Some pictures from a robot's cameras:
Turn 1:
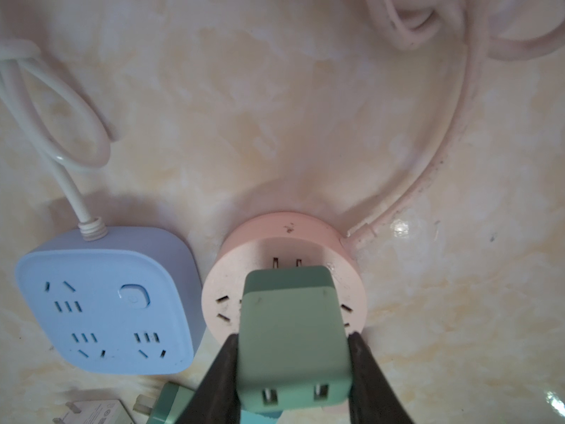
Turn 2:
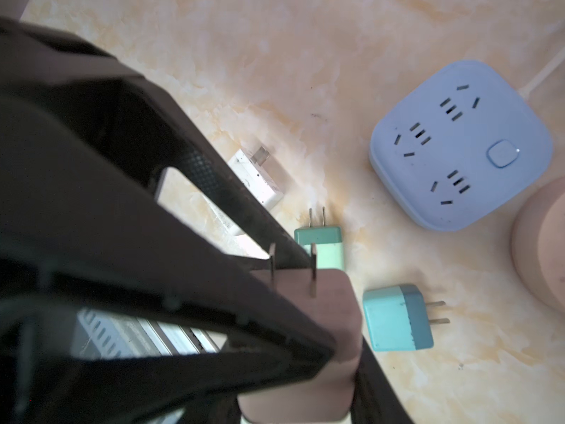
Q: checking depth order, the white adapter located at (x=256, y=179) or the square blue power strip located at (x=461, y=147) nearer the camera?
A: the square blue power strip
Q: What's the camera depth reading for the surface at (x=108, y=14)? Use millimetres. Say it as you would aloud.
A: three hundred six millimetres
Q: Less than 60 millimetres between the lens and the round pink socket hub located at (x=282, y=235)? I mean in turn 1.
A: no
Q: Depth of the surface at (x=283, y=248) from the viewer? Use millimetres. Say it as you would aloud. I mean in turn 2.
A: eighty-seven millimetres
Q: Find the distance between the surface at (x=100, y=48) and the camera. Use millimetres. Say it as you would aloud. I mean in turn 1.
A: one hundred twenty-one millimetres
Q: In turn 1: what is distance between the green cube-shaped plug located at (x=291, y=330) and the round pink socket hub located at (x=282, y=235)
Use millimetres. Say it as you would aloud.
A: forty-eight millimetres
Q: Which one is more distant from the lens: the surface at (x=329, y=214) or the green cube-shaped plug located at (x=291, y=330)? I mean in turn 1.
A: the surface at (x=329, y=214)
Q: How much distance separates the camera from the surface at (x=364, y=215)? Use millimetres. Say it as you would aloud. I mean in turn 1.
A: one hundred forty-seven millimetres
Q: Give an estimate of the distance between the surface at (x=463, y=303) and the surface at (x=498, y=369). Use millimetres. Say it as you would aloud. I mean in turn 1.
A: eighty-four millimetres
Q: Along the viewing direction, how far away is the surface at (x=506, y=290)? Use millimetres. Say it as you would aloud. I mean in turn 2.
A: one hundred seventy-eight millimetres
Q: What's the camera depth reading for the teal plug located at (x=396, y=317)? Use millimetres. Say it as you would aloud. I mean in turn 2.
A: one hundred seventy-nine millimetres
